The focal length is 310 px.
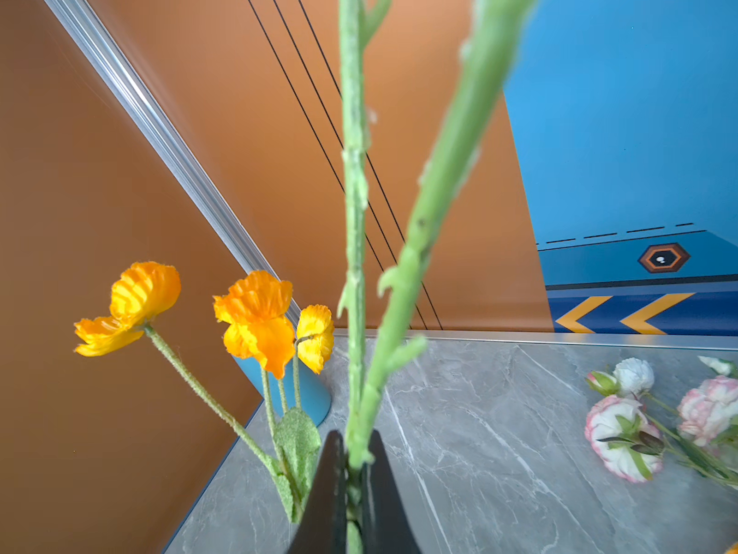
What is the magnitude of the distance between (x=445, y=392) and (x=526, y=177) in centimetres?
33.3

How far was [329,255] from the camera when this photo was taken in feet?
2.199

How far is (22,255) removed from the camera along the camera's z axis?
18.12 inches

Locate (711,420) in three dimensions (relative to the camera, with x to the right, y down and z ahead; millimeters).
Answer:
(315, 123, 303)

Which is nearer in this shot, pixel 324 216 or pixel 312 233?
pixel 324 216

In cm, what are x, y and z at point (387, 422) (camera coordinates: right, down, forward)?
(2.9, 22.9, 53.5)

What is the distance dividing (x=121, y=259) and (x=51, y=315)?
0.129 meters

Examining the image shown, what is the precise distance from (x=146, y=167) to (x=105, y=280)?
0.730 ft

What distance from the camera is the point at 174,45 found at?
1.637ft

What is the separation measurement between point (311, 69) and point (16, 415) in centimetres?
64.9

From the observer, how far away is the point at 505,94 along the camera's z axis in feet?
1.202

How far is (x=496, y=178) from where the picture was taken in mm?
430

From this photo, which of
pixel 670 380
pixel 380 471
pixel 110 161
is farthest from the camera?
pixel 110 161

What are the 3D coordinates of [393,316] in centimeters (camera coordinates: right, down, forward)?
(0.6, 0.9, 7.8)

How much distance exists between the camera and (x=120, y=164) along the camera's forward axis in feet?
1.868

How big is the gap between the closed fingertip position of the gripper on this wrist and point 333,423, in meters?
0.532

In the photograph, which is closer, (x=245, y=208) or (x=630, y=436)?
(x=630, y=436)

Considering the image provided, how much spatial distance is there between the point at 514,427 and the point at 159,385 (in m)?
0.636

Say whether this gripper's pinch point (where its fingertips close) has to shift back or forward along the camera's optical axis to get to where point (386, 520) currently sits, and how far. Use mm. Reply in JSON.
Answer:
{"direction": "back", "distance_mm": 33}

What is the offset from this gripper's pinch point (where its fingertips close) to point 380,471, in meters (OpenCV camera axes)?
(0.007, -0.004, -0.020)

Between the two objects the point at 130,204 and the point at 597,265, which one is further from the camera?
the point at 130,204

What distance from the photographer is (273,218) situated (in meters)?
0.668

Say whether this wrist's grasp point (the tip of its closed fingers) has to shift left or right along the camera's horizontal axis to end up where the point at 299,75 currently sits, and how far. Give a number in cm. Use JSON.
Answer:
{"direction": "left", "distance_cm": 9.9}

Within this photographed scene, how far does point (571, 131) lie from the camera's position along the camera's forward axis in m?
0.364

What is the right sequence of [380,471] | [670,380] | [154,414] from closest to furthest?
[380,471] < [670,380] < [154,414]

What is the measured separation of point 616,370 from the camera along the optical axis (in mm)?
397

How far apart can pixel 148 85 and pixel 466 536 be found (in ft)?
2.804
